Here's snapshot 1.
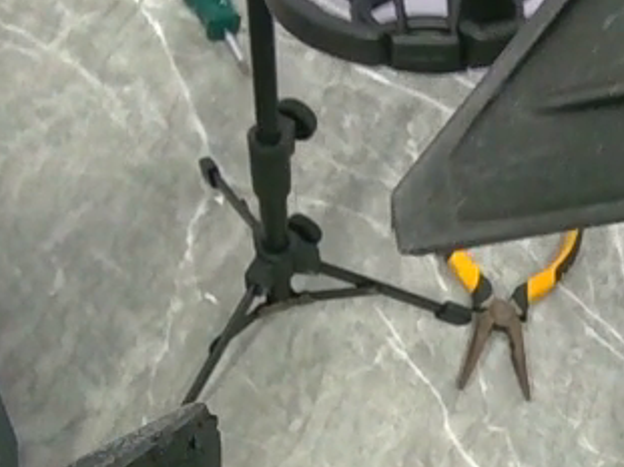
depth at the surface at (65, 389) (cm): 50.6
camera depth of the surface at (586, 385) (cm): 53.3
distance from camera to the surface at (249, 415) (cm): 50.5
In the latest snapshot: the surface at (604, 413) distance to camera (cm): 52.2
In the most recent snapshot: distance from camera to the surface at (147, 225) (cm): 57.0
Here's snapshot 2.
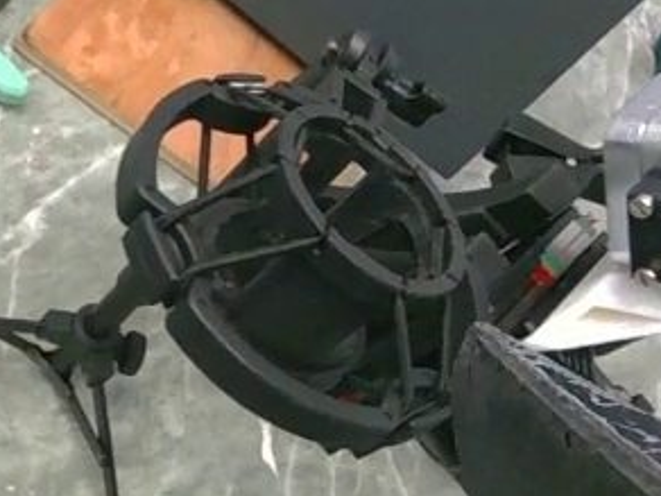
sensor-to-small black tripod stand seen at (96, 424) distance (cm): 49.9
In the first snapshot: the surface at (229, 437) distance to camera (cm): 49.7
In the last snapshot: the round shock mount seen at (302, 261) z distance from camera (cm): 20.5
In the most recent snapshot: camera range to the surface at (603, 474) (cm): 9.9
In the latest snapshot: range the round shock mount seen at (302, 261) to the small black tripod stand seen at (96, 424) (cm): 32.8
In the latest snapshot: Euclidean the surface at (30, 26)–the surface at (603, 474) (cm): 54.0
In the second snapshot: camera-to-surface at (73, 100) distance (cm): 58.1
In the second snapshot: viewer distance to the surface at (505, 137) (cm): 43.0
